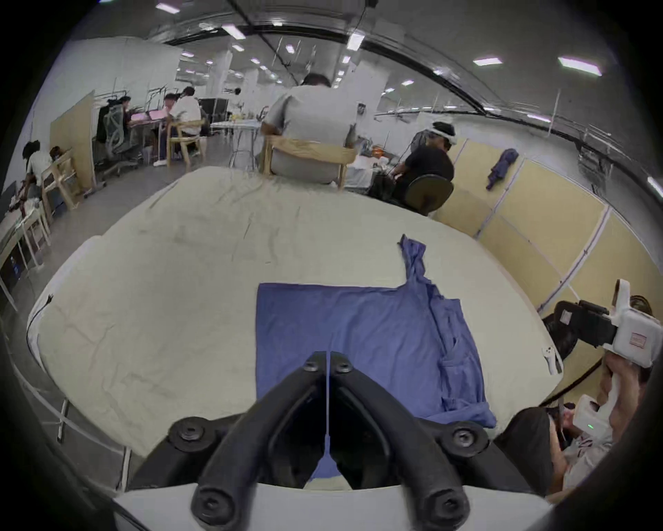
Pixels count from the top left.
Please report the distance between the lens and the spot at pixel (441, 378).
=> about 329 millimeters
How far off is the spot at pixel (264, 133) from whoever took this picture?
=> about 931 millimeters
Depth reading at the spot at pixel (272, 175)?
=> about 956 millimeters
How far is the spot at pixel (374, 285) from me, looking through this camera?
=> about 503 millimeters
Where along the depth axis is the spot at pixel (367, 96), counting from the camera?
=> about 4506 millimeters
